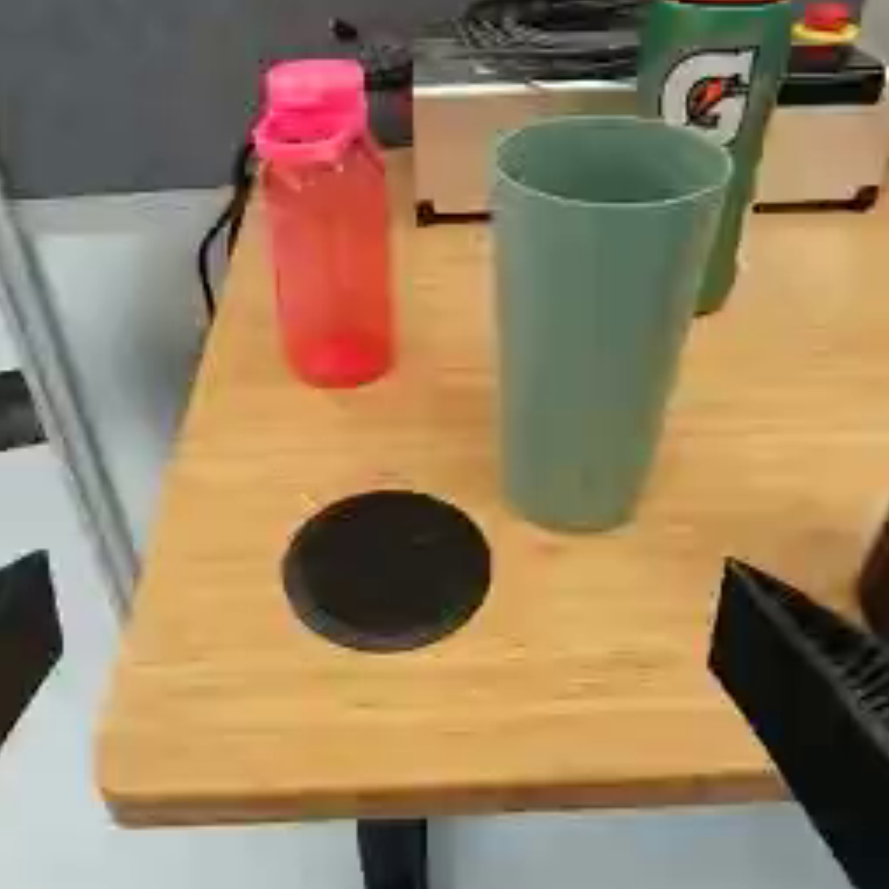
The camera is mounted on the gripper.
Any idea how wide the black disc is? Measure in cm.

Something like 9.3 cm.

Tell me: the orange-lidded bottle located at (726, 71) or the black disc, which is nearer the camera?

Closer: the black disc

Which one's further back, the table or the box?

Probably the box.

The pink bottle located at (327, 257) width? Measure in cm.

6.2 cm

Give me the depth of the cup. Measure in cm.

Estimated at 31.5 cm.

